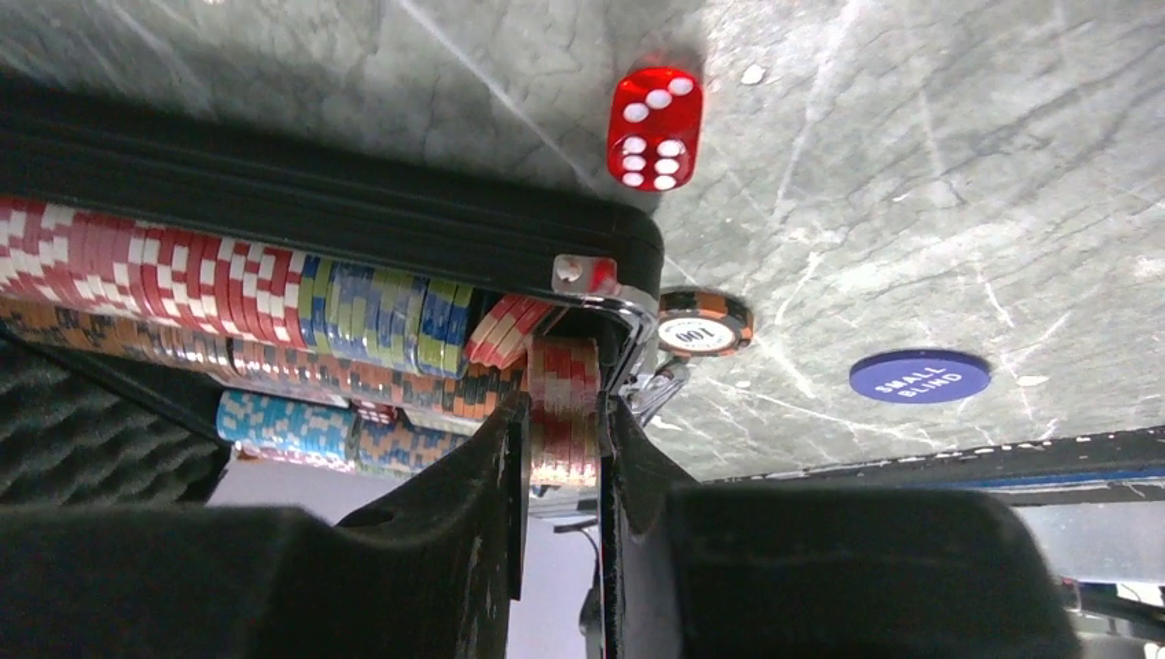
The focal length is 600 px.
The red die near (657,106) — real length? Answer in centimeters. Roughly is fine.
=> My estimate is 2 cm.
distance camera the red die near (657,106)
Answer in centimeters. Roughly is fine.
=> It's about 11 cm away.
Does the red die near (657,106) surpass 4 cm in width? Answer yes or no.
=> No
